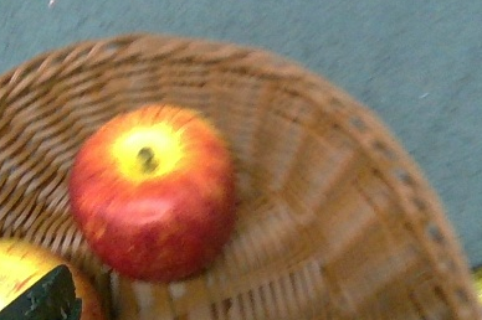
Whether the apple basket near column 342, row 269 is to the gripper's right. Yes
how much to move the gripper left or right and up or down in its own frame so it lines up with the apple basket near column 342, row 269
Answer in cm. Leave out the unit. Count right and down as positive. [4.3, 8.5]
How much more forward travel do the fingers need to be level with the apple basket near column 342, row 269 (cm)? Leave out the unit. 9.7
